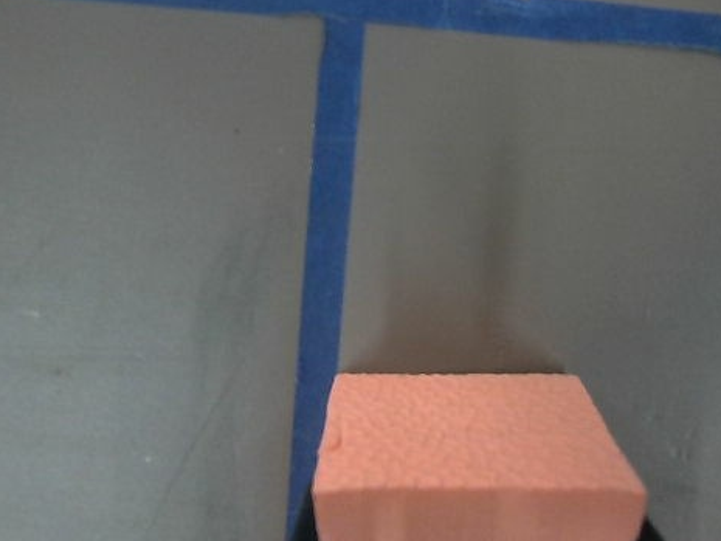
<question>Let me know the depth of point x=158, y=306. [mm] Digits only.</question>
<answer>176</answer>
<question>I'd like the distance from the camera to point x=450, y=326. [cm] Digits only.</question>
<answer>17.5</answer>
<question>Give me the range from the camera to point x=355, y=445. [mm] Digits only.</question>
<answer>142</answer>
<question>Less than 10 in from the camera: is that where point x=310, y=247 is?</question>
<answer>Yes.</answer>
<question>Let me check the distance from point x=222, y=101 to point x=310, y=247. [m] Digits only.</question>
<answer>0.039</answer>
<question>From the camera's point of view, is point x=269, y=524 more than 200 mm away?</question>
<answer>No.</answer>
